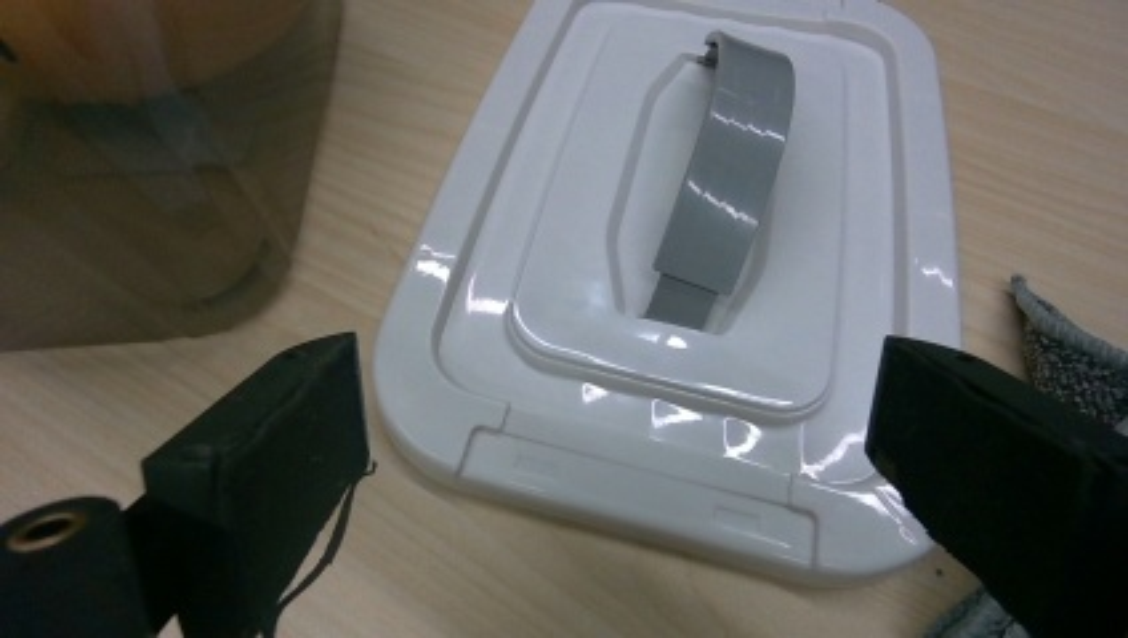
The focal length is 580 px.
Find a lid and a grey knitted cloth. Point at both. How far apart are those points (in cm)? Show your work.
Lid: pixel (669, 431), depth ≈ 16.4 cm
Grey knitted cloth: pixel (1076, 365), depth ≈ 15.8 cm
Offset in the image plane ≈ 11.3 cm
Depth offset = 16.4 - 15.8 = 0.6 cm
Distance = sqrt(offset in the image plane^2 + depth offset^2) = sqrt(11.3^2 + 0.6^2) = 11.3 cm
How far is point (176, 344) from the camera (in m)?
0.184
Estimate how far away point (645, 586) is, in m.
0.150
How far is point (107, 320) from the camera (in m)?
0.185
